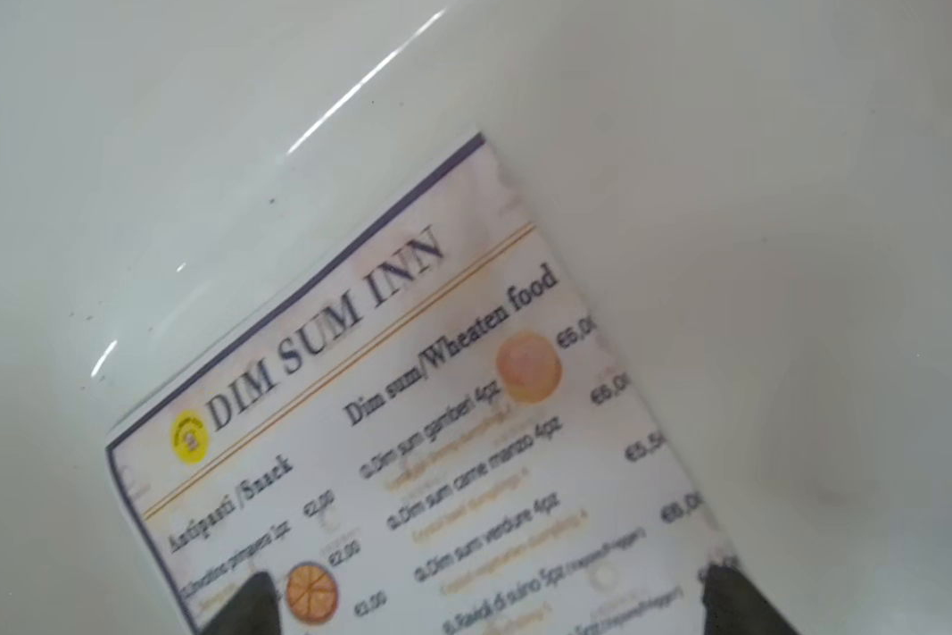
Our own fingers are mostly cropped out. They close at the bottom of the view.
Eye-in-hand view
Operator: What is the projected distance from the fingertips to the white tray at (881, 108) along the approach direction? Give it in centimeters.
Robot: 3.8 cm.
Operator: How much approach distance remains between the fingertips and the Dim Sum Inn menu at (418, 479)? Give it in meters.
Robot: 0.042 m.
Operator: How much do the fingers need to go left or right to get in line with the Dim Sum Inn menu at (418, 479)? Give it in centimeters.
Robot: 2.0 cm to the left.
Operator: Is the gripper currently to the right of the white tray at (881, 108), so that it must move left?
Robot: No.
